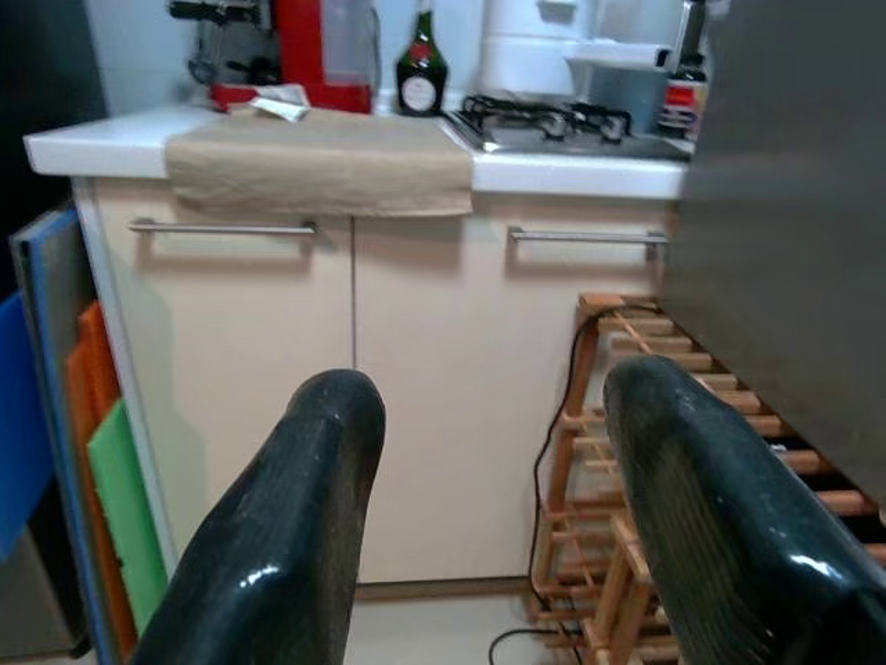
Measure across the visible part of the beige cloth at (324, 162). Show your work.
Physical size ≈ 32.5 cm
Opposite edges: (166, 159), (471, 165)
Size in pixels = √((471 − 166)² + (165 − 159)²) = 305 px
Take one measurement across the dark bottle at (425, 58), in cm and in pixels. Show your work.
Physical size ≈ 7.5 cm
Opposite edges: (400, 58), (443, 58)
Size in pixels = 443 − 400 = 43 px
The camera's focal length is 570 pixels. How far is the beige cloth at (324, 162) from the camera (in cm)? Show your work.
Distance from the camera = focal length × physical size / size in pixels = 570 × 32.5 / 305 = 60.7 cm
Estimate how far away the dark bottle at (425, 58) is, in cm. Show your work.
Distance from the camera = focal length × physical size / size in pixels = 570 × 7.5 / 43 = 99.4 cm
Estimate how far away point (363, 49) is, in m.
0.911
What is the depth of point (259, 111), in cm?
85.2
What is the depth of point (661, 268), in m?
0.728
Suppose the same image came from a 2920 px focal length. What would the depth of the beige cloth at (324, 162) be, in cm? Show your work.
Distance from the camera = focal length × physical size / size in pixels = 2920 × 32.5 / 305 = 311.1 cm
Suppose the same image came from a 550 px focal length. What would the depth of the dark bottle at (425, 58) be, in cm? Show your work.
Distance from the camera = focal length × physical size / size in pixels = 550 × 7.5 / 43 = 95.9 cm
